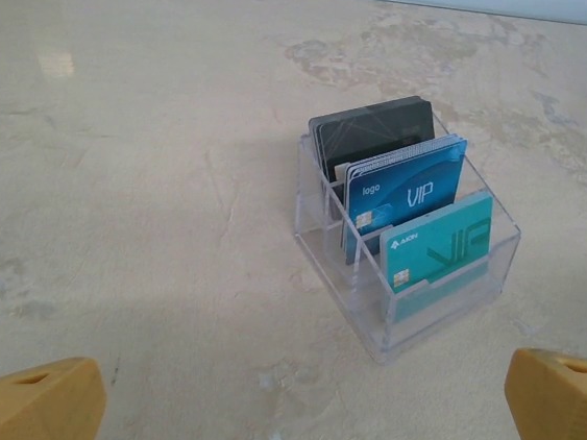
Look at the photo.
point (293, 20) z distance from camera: 45 centimeters.
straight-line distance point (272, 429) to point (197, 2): 42 centimeters.
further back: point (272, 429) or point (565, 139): Point (565, 139).
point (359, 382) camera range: 21 centimeters.
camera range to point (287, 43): 41 centimeters.
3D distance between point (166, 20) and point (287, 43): 12 centimeters.
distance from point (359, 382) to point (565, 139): 34 centimeters.
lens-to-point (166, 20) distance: 40 centimeters.
